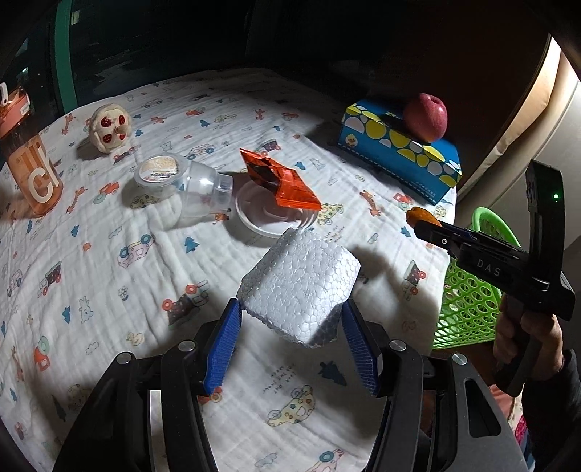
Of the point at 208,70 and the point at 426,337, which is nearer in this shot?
the point at 426,337

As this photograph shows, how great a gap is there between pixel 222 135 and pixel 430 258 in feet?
1.230

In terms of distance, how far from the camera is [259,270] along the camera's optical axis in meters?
0.122

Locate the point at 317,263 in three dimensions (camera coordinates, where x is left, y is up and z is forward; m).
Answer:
(-0.015, -0.009, 0.121)

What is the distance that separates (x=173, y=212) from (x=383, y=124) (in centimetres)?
32.9

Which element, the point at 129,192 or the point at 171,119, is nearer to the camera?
the point at 129,192

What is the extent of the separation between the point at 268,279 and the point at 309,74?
745 millimetres

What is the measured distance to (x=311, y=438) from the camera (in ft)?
0.453

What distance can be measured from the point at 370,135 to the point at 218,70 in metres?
0.521

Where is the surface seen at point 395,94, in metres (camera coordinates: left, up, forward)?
(-0.230, 0.333, 0.362)

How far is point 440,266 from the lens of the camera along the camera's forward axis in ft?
0.853

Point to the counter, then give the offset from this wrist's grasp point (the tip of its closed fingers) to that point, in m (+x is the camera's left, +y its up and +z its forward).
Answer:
(108, 260), offset (0.198, 0.020, 0.054)

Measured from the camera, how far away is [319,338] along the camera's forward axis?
102 millimetres

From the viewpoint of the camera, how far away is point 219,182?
21.1 centimetres

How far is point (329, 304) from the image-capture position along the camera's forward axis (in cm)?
11.0

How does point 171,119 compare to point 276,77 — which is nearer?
point 171,119

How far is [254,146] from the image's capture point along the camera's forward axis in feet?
1.073

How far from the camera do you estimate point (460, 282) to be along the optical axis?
28.2 centimetres
